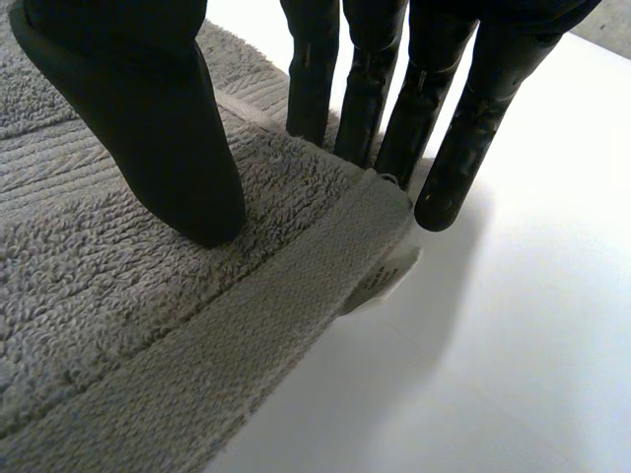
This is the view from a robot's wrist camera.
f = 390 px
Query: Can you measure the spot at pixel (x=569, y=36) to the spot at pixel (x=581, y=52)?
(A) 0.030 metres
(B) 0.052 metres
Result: (B) 0.052 metres
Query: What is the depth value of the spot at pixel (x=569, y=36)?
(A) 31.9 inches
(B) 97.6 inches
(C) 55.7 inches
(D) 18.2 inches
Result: (D) 18.2 inches
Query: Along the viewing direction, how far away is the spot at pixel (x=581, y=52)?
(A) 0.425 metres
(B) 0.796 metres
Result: (A) 0.425 metres
